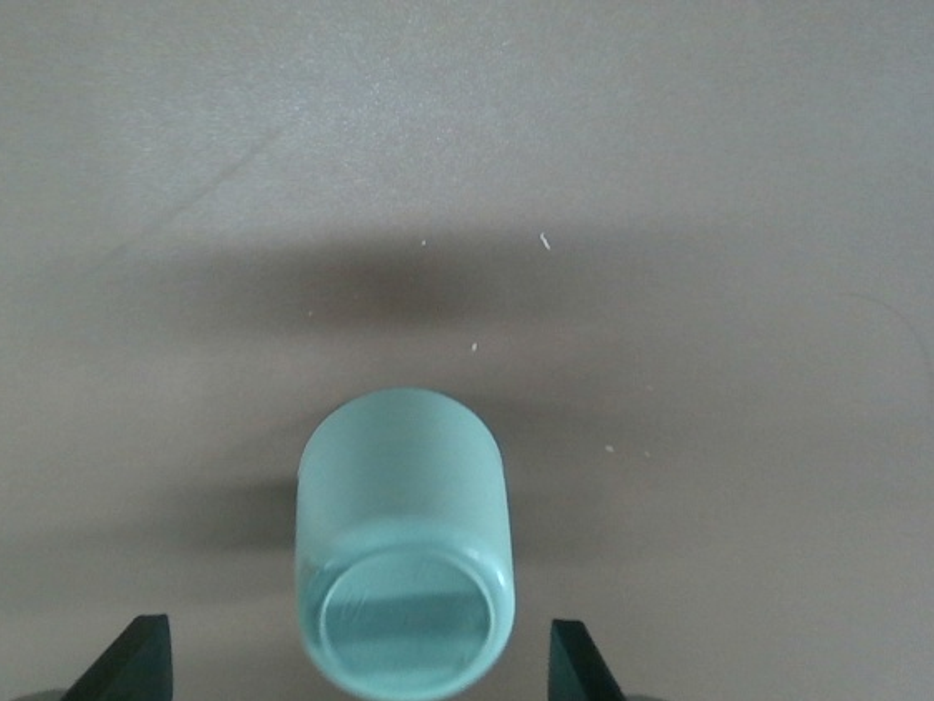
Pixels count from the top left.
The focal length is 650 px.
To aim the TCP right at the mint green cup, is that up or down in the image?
up
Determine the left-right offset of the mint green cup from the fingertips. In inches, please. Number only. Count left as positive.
-0.4
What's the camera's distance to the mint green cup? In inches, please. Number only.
5.9
